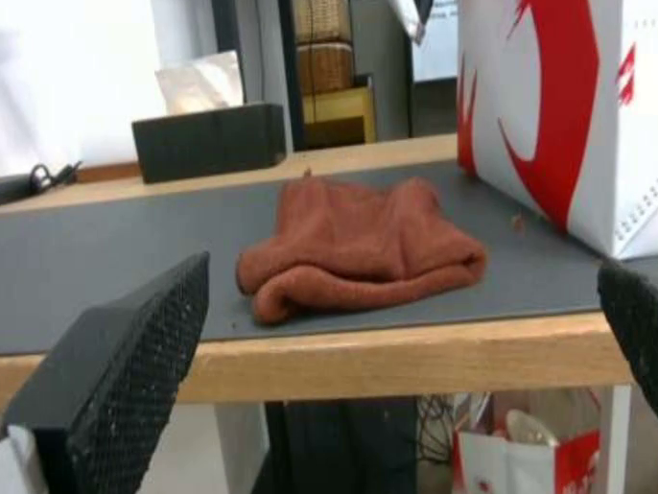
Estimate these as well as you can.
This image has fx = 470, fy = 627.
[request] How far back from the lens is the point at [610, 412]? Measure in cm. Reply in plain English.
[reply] The camera is separated from the point at [610, 412] by 78.1 cm.
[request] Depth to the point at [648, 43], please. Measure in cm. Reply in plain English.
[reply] From the lens, the point at [648, 43] is about 22.3 cm away.
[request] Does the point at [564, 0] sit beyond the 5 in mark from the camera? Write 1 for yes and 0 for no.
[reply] 1
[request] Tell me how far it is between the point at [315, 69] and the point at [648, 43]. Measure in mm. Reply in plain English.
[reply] The actual distance between the point at [315, 69] and the point at [648, 43] is close to 2108 mm.
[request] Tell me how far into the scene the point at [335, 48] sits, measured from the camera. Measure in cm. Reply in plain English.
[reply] The point at [335, 48] appears at a camera distance of 224.1 cm.
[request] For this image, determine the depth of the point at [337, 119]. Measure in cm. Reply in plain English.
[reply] In this image, the depth of the point at [337, 119] is roughly 233.2 cm.
